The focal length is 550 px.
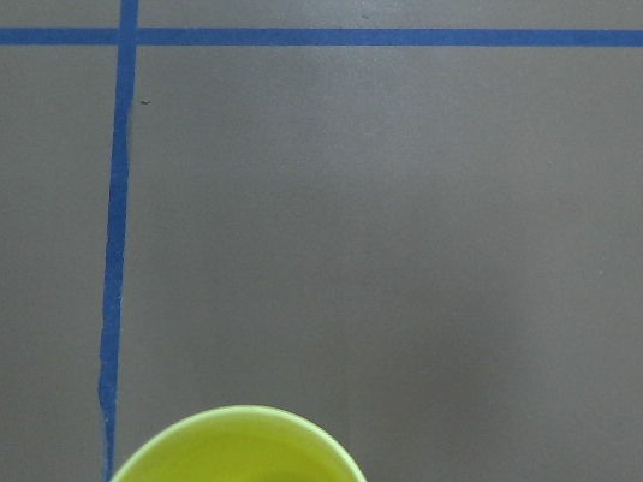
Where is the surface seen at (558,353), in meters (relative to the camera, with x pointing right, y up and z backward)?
(0.127, -0.061, -0.296)

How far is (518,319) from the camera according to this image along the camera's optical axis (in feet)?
0.978

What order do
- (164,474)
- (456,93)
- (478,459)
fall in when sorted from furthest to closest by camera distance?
(456,93) > (478,459) > (164,474)

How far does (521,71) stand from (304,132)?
128 millimetres

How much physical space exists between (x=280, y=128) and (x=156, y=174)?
72 millimetres

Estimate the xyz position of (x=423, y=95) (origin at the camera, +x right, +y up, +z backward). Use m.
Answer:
(0.057, 0.082, -0.311)

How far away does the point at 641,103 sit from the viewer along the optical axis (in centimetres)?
31.2

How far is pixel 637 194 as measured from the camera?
30.6cm

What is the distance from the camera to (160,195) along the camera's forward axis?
0.302 metres

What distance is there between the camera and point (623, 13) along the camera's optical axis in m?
0.317

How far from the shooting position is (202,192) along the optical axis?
30.3 centimetres

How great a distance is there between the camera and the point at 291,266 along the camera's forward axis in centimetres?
29.9

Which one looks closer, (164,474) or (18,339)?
(164,474)

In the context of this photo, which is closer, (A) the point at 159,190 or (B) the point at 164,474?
(B) the point at 164,474

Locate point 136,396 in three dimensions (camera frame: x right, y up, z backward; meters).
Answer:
(-0.097, -0.081, -0.291)

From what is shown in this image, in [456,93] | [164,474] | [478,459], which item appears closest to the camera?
[164,474]

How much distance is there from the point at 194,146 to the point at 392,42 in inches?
4.96

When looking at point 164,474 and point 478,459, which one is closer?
point 164,474

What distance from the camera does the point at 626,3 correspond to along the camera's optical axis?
0.318 m

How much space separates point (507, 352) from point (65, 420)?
0.771 feet

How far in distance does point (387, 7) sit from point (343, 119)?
0.233 ft

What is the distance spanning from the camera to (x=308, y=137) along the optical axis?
0.307m

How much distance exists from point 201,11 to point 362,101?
10.5 cm
